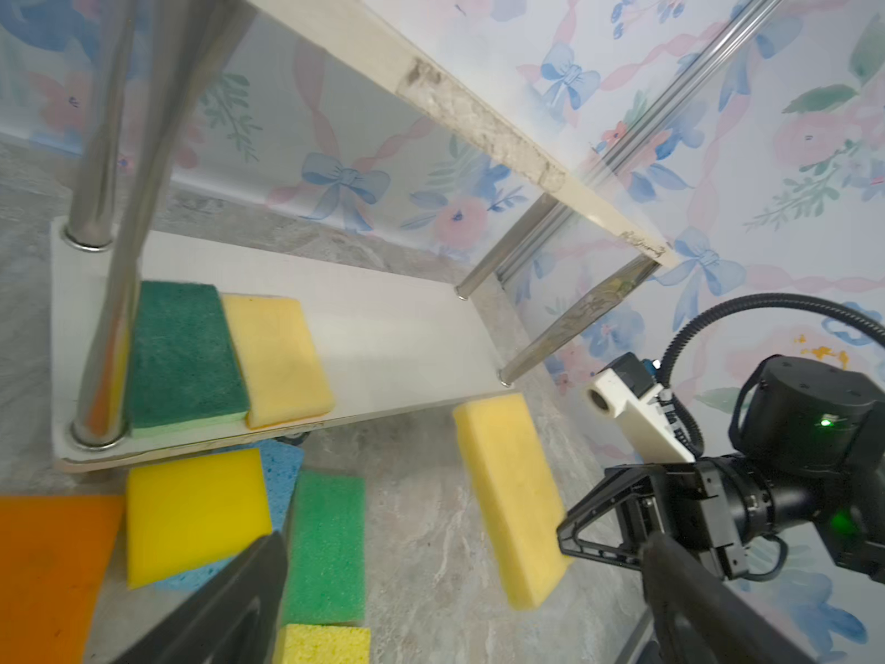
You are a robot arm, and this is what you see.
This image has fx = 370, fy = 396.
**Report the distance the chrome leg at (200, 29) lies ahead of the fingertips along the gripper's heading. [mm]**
65 millimetres

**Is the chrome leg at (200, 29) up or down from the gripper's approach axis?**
Up

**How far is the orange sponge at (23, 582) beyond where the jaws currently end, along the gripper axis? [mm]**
77 millimetres

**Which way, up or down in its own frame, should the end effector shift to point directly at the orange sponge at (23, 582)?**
Down

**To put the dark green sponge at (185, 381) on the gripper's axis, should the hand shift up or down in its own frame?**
Down

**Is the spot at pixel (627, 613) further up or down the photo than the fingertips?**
Down

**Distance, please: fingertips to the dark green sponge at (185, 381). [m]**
0.268 metres

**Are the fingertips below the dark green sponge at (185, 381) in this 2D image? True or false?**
True

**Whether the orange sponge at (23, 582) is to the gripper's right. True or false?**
False

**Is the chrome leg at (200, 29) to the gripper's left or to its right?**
Left

